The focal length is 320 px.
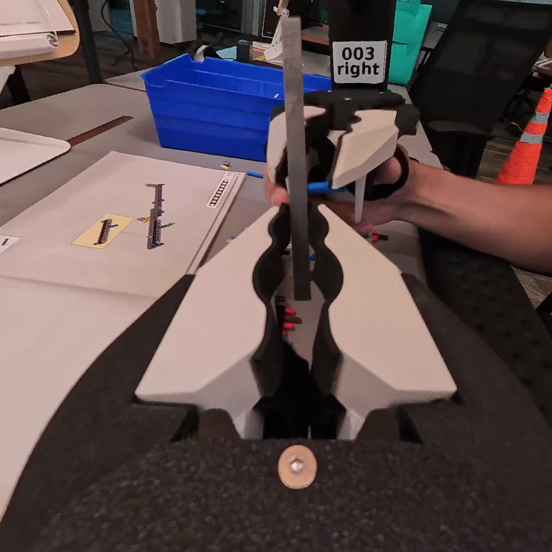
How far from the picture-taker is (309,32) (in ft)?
8.237

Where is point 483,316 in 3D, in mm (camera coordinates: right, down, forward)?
(184, 34, 270)

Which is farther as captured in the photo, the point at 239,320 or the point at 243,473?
the point at 239,320

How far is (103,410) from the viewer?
6.7 cm

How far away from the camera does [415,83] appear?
1232 mm

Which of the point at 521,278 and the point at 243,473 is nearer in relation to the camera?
the point at 243,473

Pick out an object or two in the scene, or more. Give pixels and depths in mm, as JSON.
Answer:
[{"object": "long dark grey beam", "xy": [296, 154], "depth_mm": 127}, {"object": "open instruction booklet", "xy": [121, 219], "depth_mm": 351}, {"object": "blue bin", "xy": [211, 109], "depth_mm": 443}, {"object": "table", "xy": [47, 129], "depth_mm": 496}]

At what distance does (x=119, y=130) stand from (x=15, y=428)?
479 mm

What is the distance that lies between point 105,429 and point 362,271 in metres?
0.072

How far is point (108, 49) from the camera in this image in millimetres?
3765

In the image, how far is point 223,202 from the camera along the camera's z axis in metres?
0.395

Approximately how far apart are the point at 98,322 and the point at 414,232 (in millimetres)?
353

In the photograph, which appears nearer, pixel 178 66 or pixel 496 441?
pixel 496 441

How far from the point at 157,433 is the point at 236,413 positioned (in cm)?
1.7

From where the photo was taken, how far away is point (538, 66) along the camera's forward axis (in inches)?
120.70

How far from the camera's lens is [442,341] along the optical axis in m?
0.074

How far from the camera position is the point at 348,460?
5.3cm

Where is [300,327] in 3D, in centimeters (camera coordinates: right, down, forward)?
(2.2, 4.2, 27.3)
